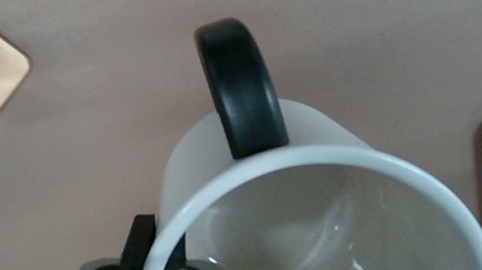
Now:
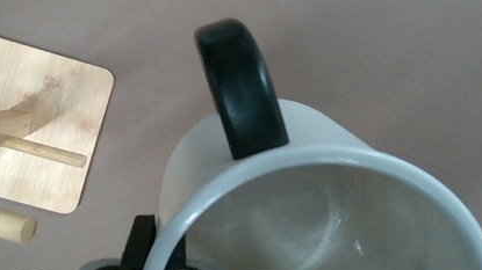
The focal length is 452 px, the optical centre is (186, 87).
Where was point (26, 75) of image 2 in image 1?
out of view
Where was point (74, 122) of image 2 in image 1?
out of view
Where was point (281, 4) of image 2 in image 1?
hidden
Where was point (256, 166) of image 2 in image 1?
moved
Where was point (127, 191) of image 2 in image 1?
[1, 182]
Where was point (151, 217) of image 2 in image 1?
on the gripper
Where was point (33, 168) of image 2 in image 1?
out of view
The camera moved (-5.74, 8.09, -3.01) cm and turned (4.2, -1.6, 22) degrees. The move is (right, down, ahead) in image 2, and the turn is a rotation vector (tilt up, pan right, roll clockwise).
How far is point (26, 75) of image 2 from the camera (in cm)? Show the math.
In image 1: out of view, so can't triangulate
Estimated depth: about 47.6 cm
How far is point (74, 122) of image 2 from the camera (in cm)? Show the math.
In image 1: out of view, so can't triangulate
Estimated depth: about 48.1 cm
